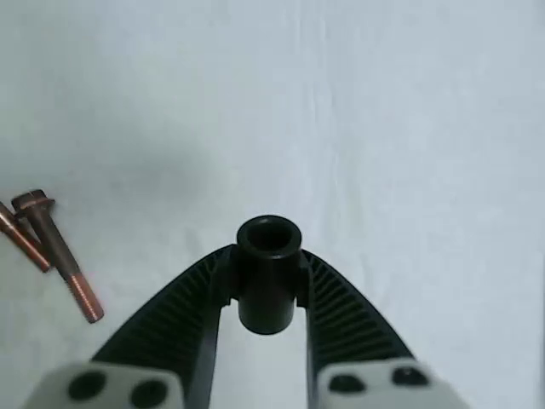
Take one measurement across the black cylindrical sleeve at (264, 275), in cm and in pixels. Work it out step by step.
Actual span ≈ 2.3 cm
Edges: (237, 275), (307, 275)
Apparent span = 307 - 237 = 70 px
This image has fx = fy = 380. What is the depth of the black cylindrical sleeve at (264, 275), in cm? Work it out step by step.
Distance from the camera = focal length · actual span / apparent span = 380 · 2.3 / 70 = 12.5 cm
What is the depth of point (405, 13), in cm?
19.4
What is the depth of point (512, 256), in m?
0.20
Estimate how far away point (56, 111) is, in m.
0.20
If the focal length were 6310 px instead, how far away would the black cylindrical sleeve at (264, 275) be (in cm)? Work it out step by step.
Distance from the camera = focal length · actual span / apparent span = 6310 · 2.3 / 70 = 207.3 cm
